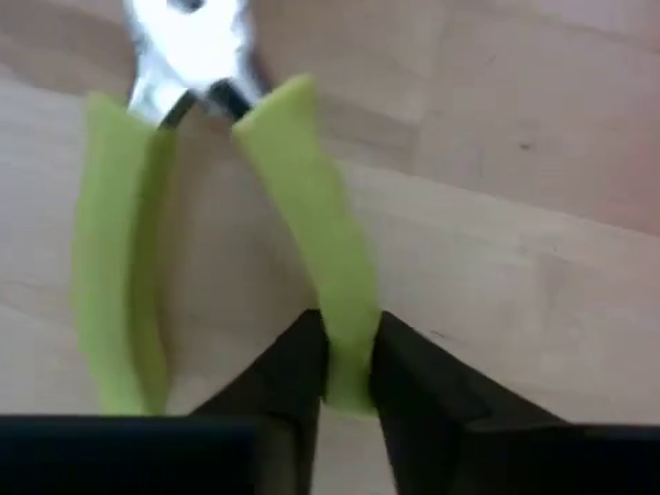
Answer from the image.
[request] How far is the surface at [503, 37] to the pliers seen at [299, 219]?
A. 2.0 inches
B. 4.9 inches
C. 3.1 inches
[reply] C
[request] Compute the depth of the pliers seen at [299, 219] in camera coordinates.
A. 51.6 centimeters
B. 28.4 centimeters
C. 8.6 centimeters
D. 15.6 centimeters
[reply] C
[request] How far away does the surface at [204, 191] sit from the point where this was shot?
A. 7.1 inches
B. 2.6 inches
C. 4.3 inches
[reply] C
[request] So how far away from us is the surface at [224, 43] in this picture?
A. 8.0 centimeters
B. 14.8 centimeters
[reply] A
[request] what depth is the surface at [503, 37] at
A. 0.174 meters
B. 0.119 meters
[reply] B
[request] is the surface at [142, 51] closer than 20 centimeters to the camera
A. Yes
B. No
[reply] A
